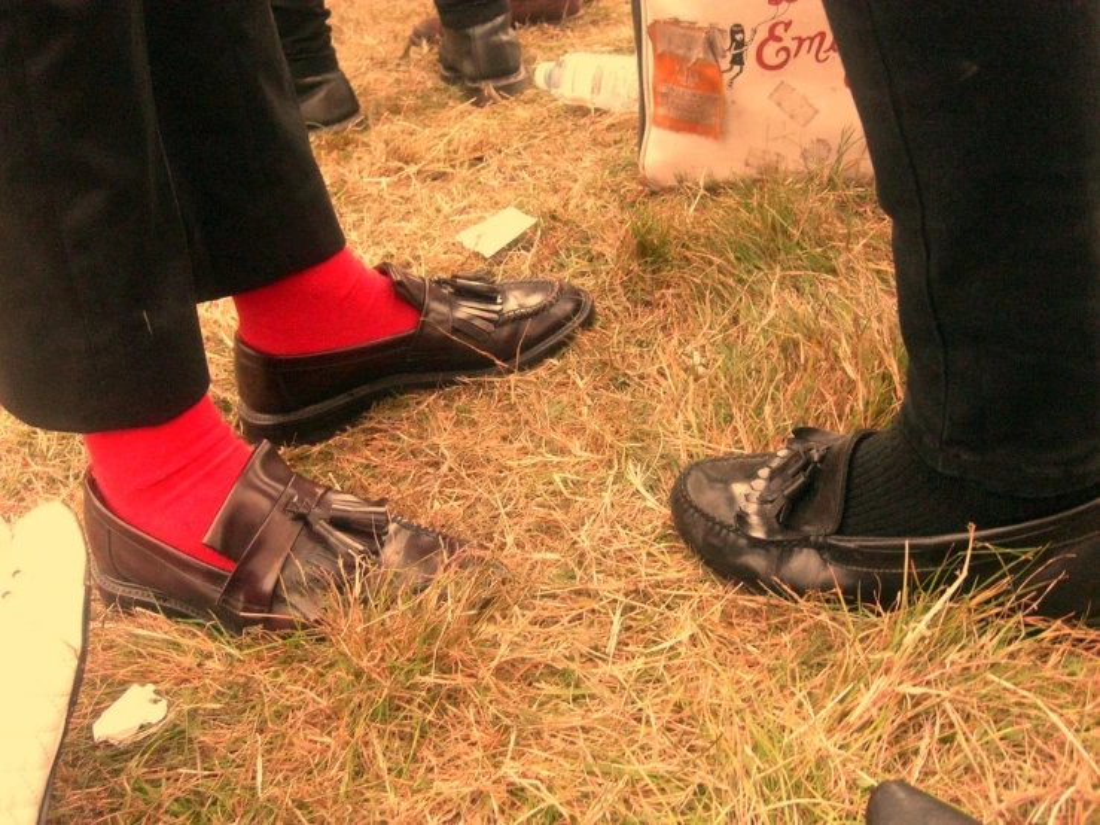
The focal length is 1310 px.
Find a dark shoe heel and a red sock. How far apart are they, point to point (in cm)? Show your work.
Dark shoe heel: at (142, 599), depth ≈ 87.8 cm
Red sock: at (323, 309), depth ≈ 99.1 cm
Gap in the image plane ≈ 22.7 cm
Depth gap = 99.1 - 87.8 = 11.3 cm
Distance = sqrt(gap in the image plane^2 + depth gap^2) = sqrt(22.7^2 + 11.3^2) = 25.4 cm
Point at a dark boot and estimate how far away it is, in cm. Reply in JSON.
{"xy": [484, 60], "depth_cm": 157.9}
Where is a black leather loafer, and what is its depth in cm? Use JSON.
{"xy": [265, 551], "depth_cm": 84.4}
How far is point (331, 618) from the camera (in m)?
0.829
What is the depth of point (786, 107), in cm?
119.2
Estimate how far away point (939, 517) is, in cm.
78.4
